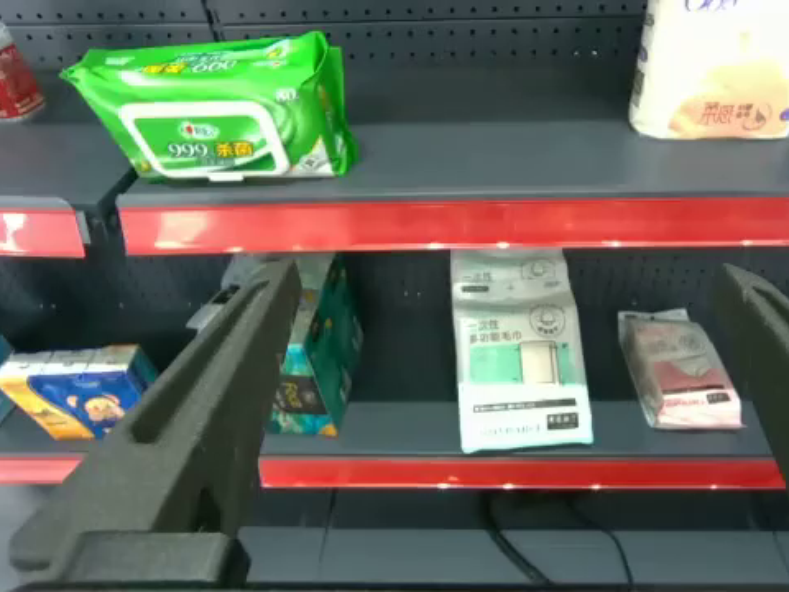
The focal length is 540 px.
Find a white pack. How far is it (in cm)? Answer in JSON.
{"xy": [515, 319], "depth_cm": 75.5}
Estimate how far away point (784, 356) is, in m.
0.113
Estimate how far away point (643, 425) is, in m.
0.750
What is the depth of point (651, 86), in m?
0.485
